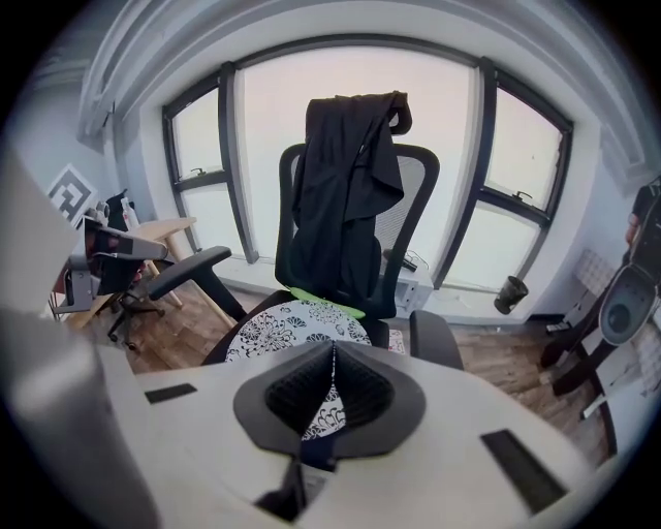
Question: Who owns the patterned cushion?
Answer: Can't tell from the photo.

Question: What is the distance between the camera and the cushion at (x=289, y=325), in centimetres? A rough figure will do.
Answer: 47 cm

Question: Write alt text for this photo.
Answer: A fisheye view over a white desk shows an office chair in front of large windows, with a black gripper in the foreground.

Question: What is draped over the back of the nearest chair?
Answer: A dark garment is draped over the back of the nearest chair.

